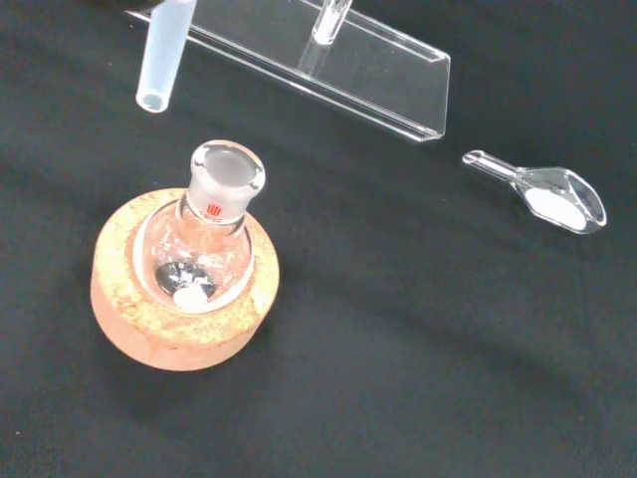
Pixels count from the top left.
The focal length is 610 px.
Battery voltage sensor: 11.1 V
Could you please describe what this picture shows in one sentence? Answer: A clear glass flask sits in a round, tan ring on a dark surface, with a small clear scoop holding white material to the right and part of a clear plastic stand at the top.
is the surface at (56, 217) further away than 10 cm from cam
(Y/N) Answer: Y
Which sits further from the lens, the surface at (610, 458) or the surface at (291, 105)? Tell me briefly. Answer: My answer is the surface at (291, 105).
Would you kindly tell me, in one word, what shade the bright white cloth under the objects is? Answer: Black
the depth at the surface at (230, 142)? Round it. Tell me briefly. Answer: Depth: 22 cm.
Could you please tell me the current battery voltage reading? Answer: The battery voltage reading is 11.1 V.
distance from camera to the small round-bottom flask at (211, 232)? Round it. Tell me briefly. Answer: I'd say 23 cm.
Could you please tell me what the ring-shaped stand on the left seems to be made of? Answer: It seems to be made of cork.
